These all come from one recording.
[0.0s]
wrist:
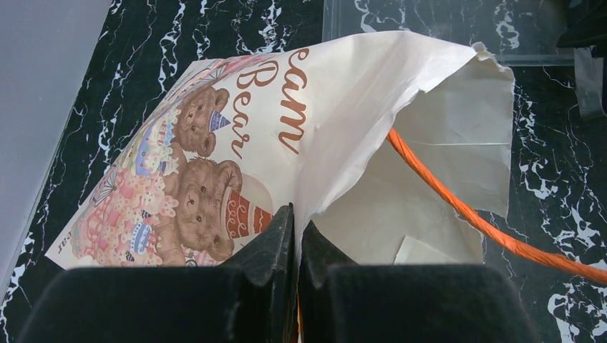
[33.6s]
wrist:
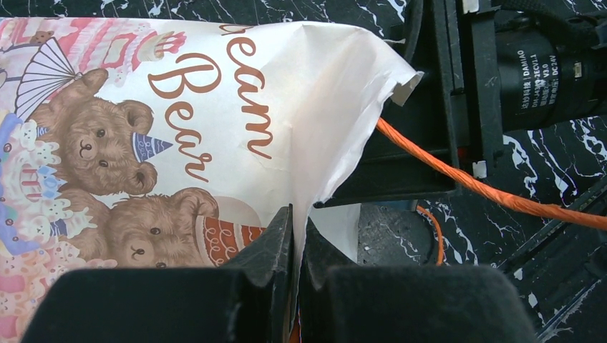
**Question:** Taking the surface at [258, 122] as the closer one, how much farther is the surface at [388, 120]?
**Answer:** About 25 millimetres

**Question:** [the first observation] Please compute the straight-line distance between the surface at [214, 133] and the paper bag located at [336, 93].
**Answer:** About 73 millimetres

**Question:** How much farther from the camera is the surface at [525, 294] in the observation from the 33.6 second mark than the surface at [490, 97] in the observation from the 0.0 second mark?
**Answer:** 185 millimetres

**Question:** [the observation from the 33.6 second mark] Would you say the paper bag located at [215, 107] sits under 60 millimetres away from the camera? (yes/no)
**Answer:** No

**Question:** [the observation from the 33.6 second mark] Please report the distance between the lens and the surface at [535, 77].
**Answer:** About 151 millimetres

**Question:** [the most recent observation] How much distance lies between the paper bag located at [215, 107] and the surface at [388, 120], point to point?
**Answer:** About 89 millimetres

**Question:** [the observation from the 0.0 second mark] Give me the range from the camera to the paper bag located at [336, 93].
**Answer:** About 137 millimetres

